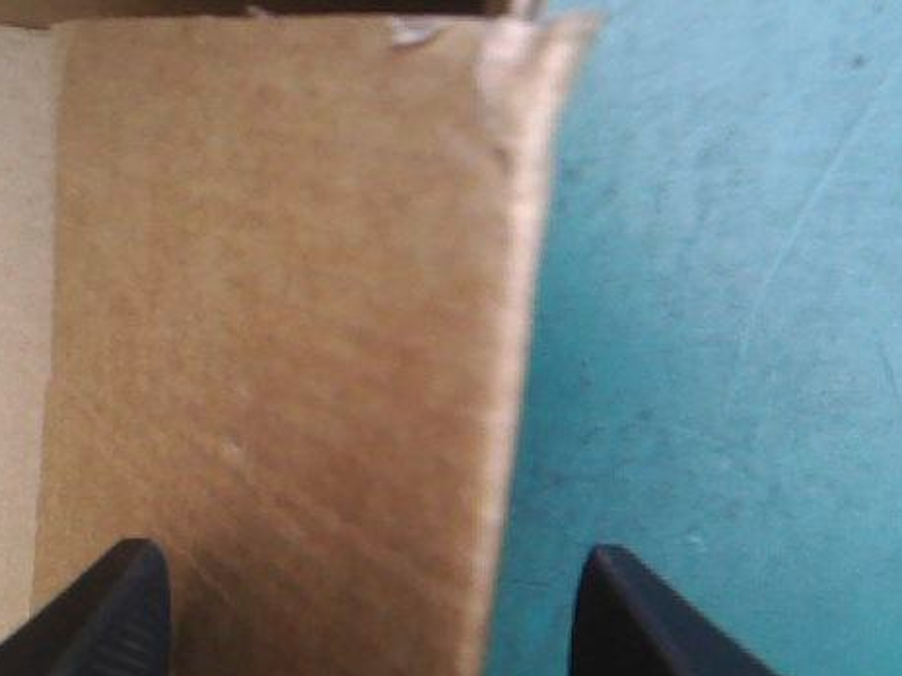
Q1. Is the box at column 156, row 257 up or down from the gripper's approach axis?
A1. Up.

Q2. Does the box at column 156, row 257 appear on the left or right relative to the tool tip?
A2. Left.

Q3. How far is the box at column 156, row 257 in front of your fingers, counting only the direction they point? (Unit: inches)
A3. Approx. 0.9 in.

